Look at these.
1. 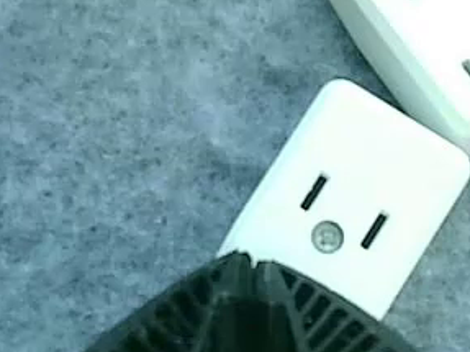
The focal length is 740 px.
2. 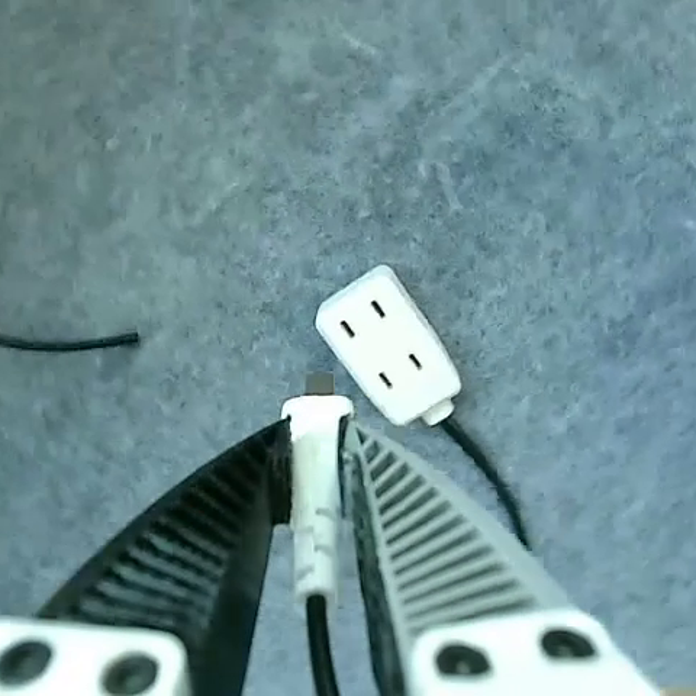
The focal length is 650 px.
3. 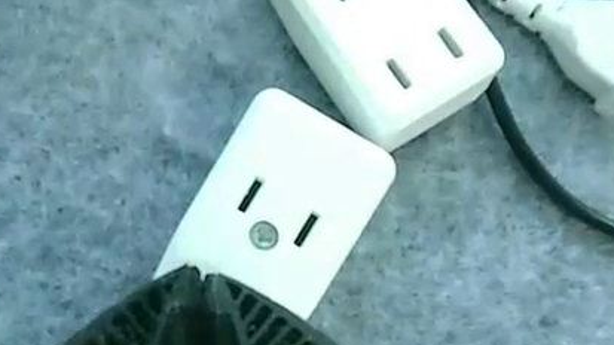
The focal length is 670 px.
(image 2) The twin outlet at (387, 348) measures 31 millimetres across.
